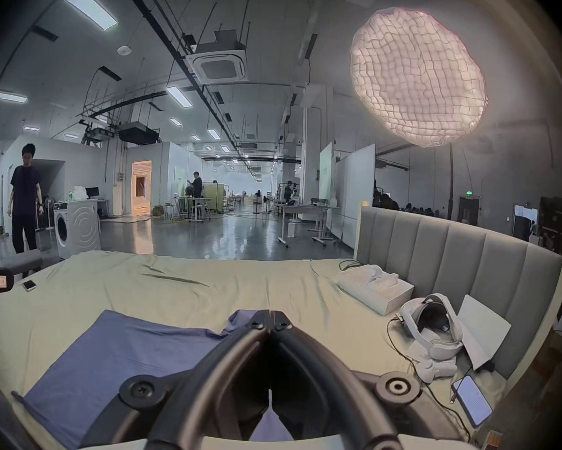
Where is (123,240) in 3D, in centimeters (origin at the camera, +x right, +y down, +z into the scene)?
(-324.5, 28.1, 291.6)

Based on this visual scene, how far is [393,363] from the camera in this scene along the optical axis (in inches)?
13.10

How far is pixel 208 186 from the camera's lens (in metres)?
6.47

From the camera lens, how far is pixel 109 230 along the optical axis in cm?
354.0

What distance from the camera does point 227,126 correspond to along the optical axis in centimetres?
697.2

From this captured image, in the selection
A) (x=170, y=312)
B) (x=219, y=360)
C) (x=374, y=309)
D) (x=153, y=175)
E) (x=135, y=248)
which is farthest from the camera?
(x=153, y=175)

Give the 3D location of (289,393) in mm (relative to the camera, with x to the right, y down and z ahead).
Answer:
(6, 78, 64)

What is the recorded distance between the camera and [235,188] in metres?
7.05

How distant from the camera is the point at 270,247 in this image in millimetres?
3243

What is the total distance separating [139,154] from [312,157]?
22.137ft

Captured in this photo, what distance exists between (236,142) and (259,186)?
88.42 inches

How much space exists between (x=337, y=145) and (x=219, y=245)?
5.49 meters

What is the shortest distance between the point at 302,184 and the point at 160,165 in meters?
5.45

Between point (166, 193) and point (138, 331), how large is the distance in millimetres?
7111

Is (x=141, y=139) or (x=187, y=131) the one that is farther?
(x=187, y=131)

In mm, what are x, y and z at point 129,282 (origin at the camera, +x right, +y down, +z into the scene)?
(-662, 247, 606)

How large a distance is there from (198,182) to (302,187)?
3.63 metres

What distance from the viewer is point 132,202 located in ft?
19.11

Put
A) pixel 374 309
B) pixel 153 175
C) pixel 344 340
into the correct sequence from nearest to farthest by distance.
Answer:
pixel 344 340
pixel 374 309
pixel 153 175

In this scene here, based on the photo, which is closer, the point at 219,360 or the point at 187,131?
the point at 219,360

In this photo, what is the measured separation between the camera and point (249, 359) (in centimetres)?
6.6

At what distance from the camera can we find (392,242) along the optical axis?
2.659 ft

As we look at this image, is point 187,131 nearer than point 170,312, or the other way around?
point 170,312
